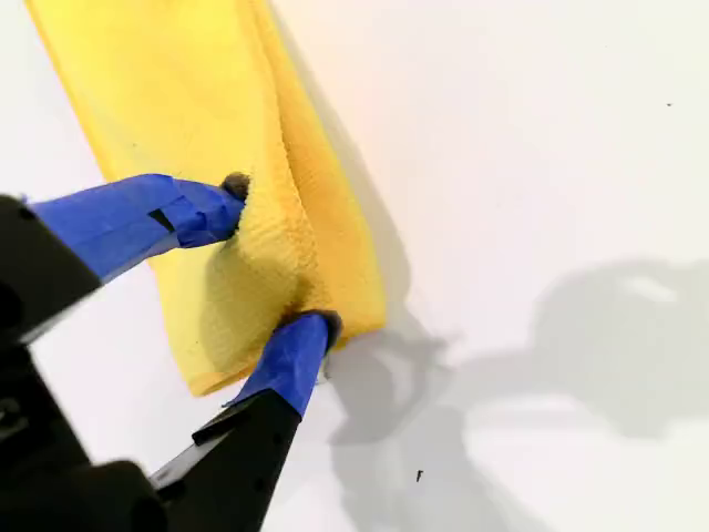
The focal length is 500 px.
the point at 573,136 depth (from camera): 144 millimeters
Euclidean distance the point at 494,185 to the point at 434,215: 21 millimeters
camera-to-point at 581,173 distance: 144 millimeters
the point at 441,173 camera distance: 162 millimeters
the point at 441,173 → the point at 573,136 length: 40 millimeters
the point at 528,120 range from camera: 149 millimeters
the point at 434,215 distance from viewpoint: 164 millimeters
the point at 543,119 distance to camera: 147 millimeters
